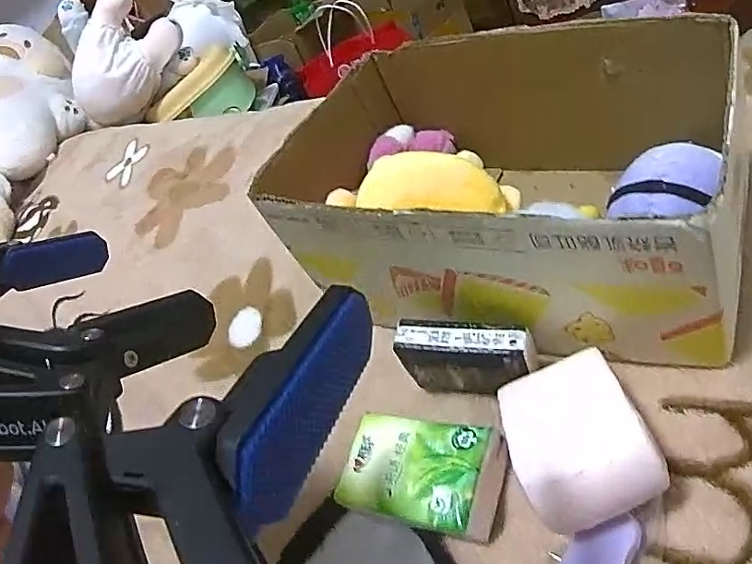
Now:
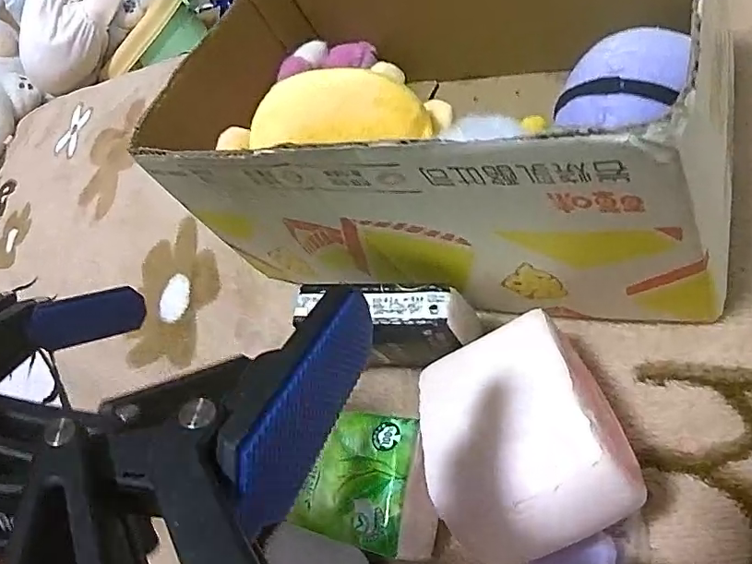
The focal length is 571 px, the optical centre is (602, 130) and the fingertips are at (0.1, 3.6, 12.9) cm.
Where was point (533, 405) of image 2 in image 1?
[592, 411]
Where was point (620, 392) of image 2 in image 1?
[648, 417]
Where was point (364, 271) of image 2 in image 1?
[446, 313]
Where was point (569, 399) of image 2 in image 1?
[620, 404]
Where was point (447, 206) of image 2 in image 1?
[539, 264]
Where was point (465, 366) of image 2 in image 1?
[536, 385]
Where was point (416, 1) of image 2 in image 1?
[496, 103]
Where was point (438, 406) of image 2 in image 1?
[516, 412]
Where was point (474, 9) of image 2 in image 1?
[544, 115]
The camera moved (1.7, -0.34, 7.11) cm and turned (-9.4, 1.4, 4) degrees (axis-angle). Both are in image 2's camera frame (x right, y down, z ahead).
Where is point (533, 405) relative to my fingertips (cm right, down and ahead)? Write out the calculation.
In image 1: (592, 411)
Lens distortion: large, but it has little effect on this depth
With the camera's turn undone = (592, 411) rotated by (9.4, -1.4, -4) degrees = (594, 303)
Parallax in y = 303 - 405 = -102 px
Pixels from centre = 303 - 130 = 173 px
Depth = (focal length * move down - pixels from centre * move ahead) / parallax = (571 * (-0.34) - 173 * 7.11) / (-102) = (-194.14 - 1230.03) / (-102) = -1424.17 / (-102) = 14.0 cm
Right of the camera ≈ -1.8 cm
Down from the camera ≈ 7.4 cm
Offset = (right, down, depth) - fingertips = (-1.8, 7.4, 14.0) - (0.1, 3.6, 12.9) = (-1.9, 3.8, 1.1) cm
Would closing now pinch that exact spot? no
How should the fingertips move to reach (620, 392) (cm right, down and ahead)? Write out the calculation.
In image 1: (648, 417)
Lens distortion: too large to triangulate
Depth ≈ 19.1 cm
Right of the camera ≈ 0.7 cm
Down from the camera ≈ 9.5 cm
Offset = (right, down, depth) - fingertips = (0.7, 9.5, 19.1) - (0.1, 3.6, 12.9) = (0.6, 5.9, 6.2) cm
Would closing now pinch that exact spot? no
